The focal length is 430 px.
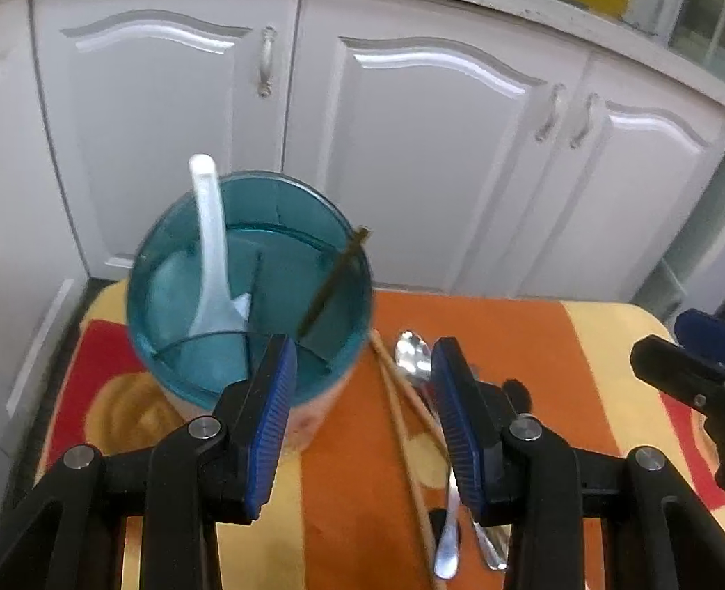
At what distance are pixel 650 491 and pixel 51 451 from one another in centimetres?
31.9

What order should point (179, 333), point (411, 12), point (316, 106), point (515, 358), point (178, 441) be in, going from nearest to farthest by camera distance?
point (178, 441), point (179, 333), point (515, 358), point (411, 12), point (316, 106)

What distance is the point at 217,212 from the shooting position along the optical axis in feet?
0.699

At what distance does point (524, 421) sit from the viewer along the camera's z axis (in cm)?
8.2

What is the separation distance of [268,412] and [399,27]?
0.572 metres

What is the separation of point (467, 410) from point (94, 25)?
0.700 m

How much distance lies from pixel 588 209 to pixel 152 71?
81.6cm

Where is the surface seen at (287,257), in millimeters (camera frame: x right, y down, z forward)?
(-43, -21, 242)

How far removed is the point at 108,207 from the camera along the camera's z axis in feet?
2.357

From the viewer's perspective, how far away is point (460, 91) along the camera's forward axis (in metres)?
0.577

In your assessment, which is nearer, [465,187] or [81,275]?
[465,187]

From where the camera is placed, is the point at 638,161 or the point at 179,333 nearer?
the point at 179,333

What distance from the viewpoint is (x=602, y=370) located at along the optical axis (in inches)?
14.11

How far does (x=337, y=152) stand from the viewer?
655 millimetres

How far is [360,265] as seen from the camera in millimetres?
214

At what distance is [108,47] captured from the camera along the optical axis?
19.11 inches

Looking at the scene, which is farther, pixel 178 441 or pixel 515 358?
pixel 515 358

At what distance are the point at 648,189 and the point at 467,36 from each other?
19.92 inches

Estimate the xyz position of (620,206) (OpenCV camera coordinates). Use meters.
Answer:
(0.527, -0.167, 0.746)

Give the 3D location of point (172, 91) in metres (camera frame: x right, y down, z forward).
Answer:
(-0.292, -0.304, 0.557)

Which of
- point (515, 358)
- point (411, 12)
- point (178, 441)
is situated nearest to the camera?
point (178, 441)

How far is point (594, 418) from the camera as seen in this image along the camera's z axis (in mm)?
321

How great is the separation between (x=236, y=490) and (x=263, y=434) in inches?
0.59
